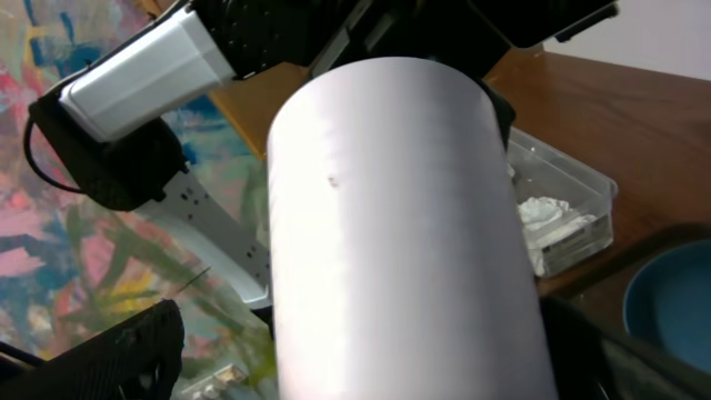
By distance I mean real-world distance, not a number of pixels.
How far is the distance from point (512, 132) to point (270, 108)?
0.592 metres

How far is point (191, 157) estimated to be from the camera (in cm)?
96.7

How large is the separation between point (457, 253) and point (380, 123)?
3.3cm

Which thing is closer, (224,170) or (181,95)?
(181,95)

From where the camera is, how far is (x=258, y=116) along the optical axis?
0.932 meters

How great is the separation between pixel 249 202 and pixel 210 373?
28.94 inches

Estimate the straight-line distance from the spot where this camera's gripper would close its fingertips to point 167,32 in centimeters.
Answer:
24.7

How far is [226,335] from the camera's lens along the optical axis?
1.289 metres

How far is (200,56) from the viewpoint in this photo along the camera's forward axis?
0.828 feet

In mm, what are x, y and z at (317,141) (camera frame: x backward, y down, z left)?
(-86, -13, 8)

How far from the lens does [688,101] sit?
0.588 metres

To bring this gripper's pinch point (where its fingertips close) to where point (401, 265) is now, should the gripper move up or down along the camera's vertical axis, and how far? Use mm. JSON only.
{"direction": "up", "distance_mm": 22}

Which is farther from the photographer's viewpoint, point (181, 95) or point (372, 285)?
point (181, 95)

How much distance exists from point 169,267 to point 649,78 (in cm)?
129.1

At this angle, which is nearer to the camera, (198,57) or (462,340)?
(462,340)

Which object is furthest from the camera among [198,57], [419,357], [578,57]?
[578,57]

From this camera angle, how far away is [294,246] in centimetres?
8.2

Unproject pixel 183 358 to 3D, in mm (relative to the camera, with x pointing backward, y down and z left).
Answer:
(-1275, 571, 600)

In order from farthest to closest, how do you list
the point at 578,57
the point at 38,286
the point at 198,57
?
the point at 38,286 → the point at 578,57 → the point at 198,57

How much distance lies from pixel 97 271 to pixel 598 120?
131.9 centimetres

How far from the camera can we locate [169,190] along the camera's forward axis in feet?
1.256

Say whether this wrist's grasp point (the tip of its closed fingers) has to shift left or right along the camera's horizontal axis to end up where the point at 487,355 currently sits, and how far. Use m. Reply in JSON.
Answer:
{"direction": "right", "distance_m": 0.025}

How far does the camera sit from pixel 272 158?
9.9cm

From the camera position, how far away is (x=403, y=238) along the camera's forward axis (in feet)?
0.236

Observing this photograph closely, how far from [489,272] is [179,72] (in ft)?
0.892

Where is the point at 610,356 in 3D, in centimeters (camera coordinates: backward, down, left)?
(-6.9, 3.1, -5.0)

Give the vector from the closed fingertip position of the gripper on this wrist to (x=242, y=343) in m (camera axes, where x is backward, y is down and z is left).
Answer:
(-1.229, 0.503, 0.404)
